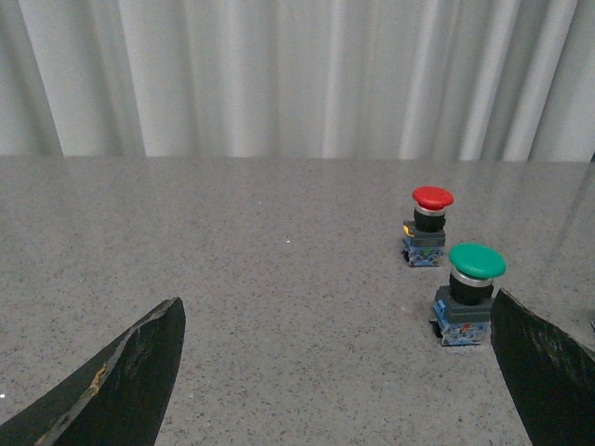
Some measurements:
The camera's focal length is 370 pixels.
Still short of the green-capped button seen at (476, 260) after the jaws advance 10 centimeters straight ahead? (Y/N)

Y

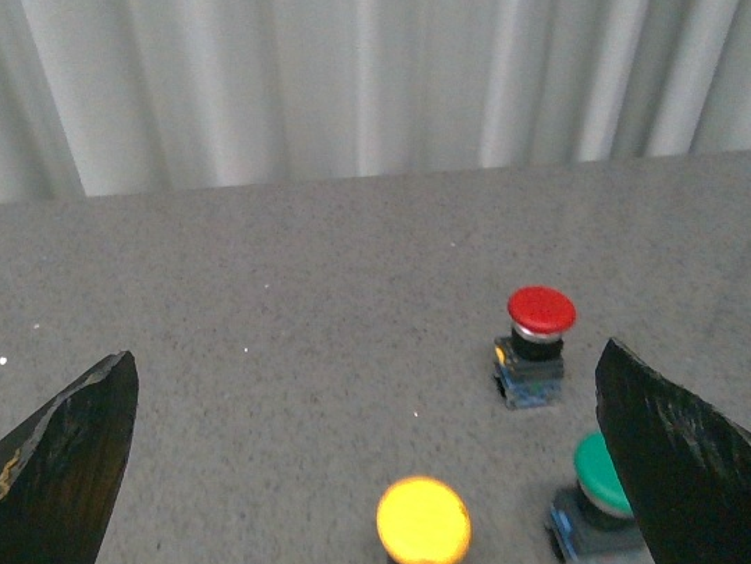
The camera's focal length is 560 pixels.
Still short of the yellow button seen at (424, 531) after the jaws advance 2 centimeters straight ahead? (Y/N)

Y

